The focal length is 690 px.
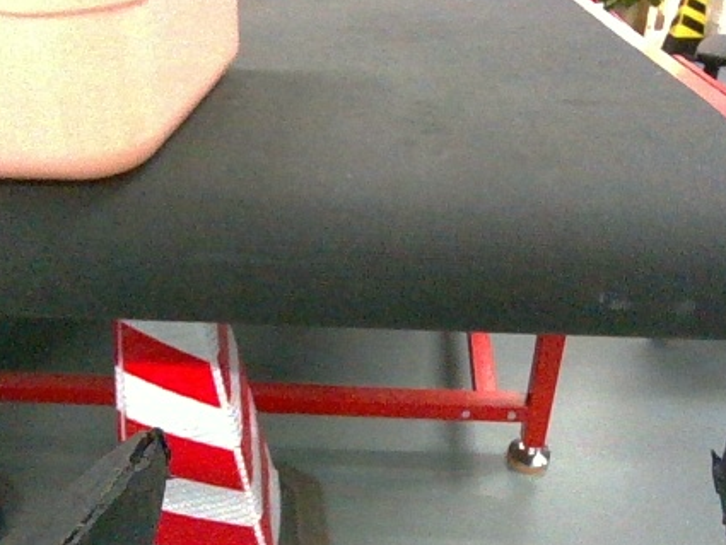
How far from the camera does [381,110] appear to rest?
0.53 meters

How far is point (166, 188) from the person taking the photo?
1.343 feet

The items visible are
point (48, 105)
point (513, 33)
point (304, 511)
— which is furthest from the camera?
point (304, 511)

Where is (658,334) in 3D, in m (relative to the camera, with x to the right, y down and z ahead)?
(0.174, 0.036, 0.398)

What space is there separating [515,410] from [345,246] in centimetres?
90.9

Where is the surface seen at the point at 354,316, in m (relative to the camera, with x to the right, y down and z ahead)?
(-0.005, 0.026, 0.399)

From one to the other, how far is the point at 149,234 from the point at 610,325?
27.0cm

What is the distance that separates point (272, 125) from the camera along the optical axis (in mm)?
497

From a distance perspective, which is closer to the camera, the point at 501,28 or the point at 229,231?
the point at 229,231

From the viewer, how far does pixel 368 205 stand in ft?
1.30

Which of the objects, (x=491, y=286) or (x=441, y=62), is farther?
(x=441, y=62)

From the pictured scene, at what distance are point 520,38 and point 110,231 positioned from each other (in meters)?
0.55

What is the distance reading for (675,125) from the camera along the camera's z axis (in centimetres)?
49.7

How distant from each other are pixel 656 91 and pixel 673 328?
28.4 cm

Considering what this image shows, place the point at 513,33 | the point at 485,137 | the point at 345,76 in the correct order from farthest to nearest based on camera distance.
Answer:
the point at 513,33, the point at 345,76, the point at 485,137

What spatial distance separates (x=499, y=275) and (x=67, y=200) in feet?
0.83

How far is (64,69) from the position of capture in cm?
35.4

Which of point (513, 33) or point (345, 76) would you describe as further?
point (513, 33)

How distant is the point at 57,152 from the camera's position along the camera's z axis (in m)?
0.38

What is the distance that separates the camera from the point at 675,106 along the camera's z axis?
542mm

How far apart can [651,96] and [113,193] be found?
16.97 inches

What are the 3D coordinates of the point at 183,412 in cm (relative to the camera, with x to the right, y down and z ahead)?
(-22.2, 17.4, 84.6)

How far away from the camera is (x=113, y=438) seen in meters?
1.35
